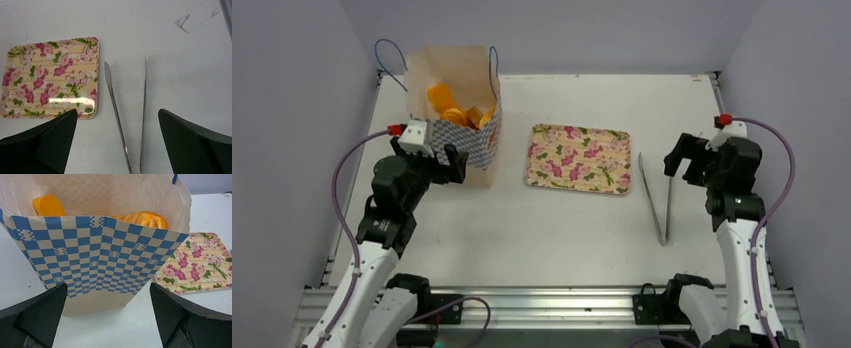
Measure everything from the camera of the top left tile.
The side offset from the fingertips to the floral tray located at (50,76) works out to 18.6 centimetres to the left.
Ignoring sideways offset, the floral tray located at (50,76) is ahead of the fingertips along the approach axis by 19.3 centimetres.
